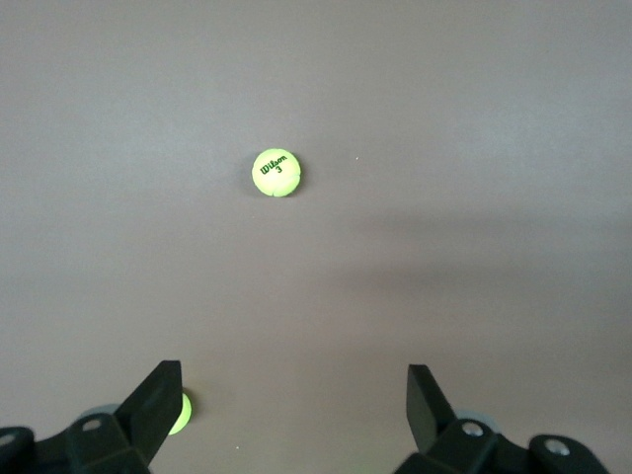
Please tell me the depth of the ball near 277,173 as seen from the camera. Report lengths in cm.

approximately 52.5 cm

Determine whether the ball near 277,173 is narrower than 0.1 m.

yes

